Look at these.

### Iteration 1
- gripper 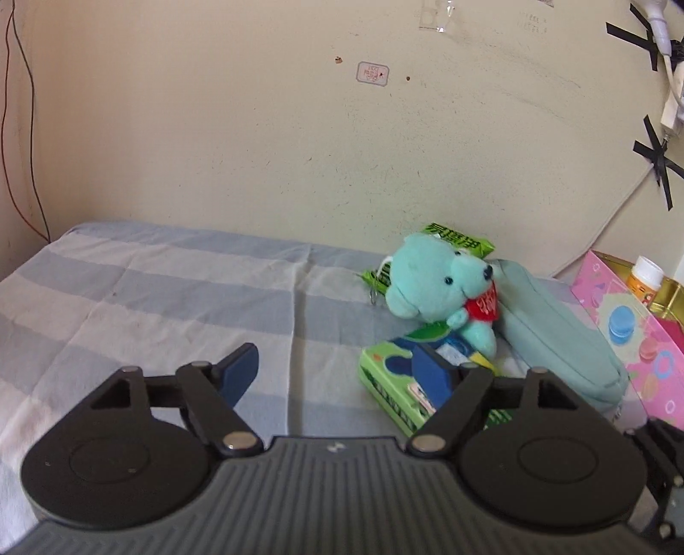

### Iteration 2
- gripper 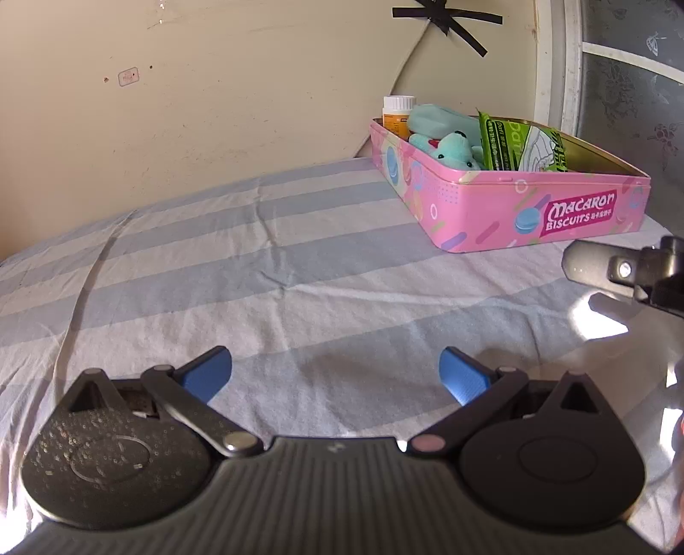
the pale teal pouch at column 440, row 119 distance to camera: 0.306 m
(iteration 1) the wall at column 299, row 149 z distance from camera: 0.351 m
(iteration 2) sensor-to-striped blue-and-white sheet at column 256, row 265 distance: 0.273 m
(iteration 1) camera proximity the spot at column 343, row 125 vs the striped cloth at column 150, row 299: the striped cloth at column 150, row 299
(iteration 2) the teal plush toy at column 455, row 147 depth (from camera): 0.275 m
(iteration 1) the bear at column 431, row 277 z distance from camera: 0.239 m
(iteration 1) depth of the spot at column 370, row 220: 0.395 m
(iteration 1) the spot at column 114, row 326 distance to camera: 0.227 m
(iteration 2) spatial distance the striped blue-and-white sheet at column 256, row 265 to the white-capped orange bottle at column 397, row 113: 0.268 m
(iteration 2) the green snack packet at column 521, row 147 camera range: 0.285 m
